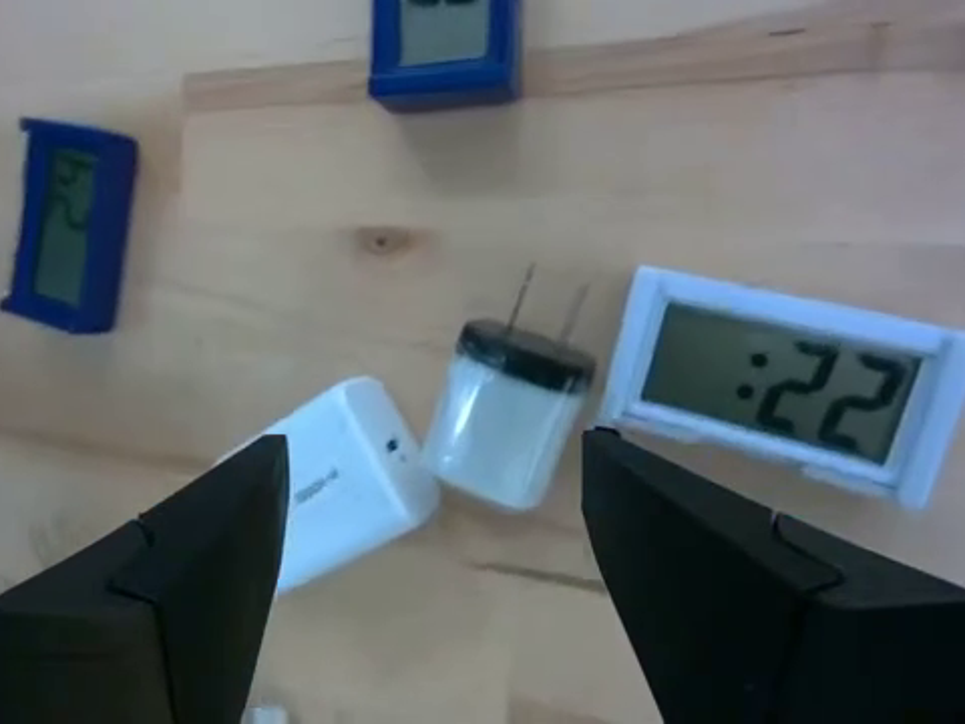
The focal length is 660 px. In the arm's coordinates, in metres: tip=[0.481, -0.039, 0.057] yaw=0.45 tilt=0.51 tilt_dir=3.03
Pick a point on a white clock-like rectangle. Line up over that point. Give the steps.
White clock-like rectangle: at (793, 383)
Spot straight below the gripper: (502, 433)
Offset right in the image ≈ 0.054 m
Offset up in the image ≈ 0.011 m
Image right, in the arm's axes = (cos(yaw), sin(yaw)) = (cos(0.45), sin(0.45)) = (0.900, 0.435)
Image up, in the arm's axes = (-sin(yaw), cos(yaw)) = (-0.435, 0.900)
Move = offset right × image right + offset up × image up = 0.054 × (0.900, 0.435) + 0.011 × (-0.435, 0.900) = (0.044, 0.033) m
Goal = tip + move = (0.481, -0.039) + (0.044, 0.033) = (0.525, -0.006) m
Length of the move = √(0.044² + 0.033²) = 0.055 m
Lined up before the move (within 0.02 m)? 0.055 ≥ 0.02, so no
